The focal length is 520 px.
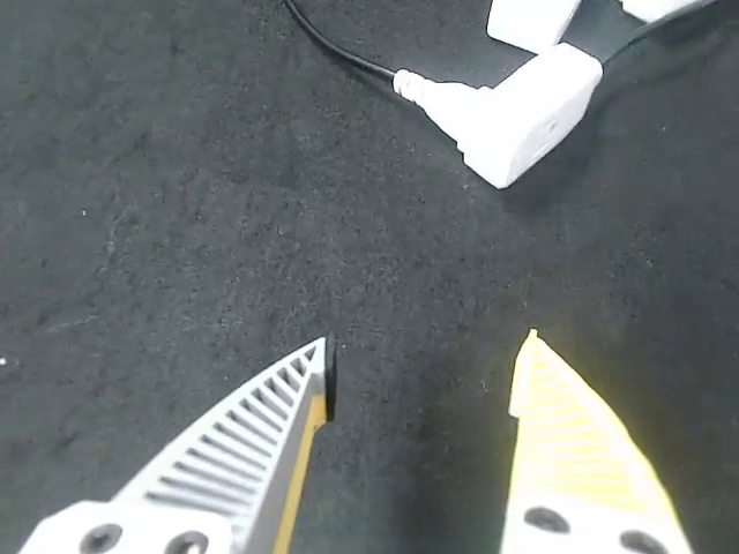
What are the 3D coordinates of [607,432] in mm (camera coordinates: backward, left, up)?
(-95, -45, -29)

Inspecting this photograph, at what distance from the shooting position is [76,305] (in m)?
0.185

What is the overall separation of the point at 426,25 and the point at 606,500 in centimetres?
20.3

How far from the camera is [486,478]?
0.156 m

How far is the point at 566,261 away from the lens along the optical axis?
181 millimetres

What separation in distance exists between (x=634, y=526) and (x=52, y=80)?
259 mm

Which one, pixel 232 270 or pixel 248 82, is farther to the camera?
pixel 248 82

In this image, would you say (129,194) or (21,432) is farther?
(129,194)

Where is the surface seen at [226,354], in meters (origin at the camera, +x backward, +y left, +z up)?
(-0.175, 0.043, -0.028)

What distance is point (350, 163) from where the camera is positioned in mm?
202

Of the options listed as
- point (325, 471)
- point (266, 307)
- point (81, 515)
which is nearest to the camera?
point (81, 515)

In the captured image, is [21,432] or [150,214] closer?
[21,432]

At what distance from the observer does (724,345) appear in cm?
16.7

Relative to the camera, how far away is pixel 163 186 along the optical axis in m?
0.203

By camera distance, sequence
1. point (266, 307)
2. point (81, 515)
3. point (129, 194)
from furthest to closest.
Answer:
point (129, 194) → point (266, 307) → point (81, 515)

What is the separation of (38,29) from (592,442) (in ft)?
0.912

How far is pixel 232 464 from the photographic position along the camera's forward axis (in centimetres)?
8.6

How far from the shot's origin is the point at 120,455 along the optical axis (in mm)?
164

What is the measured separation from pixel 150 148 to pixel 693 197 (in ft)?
0.672

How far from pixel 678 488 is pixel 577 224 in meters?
0.088

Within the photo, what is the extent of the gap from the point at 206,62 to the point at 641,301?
195mm

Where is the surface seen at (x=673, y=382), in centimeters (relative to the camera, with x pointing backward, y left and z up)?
(-16.4, -9.8, -3.5)

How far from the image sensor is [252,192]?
0.199 m
